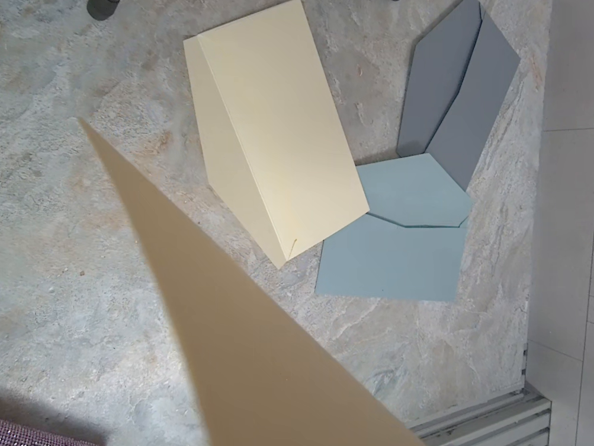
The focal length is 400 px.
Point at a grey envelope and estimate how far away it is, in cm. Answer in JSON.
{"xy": [465, 61], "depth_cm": 50.5}
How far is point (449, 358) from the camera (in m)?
0.539
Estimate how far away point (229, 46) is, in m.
0.362
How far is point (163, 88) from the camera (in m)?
0.338
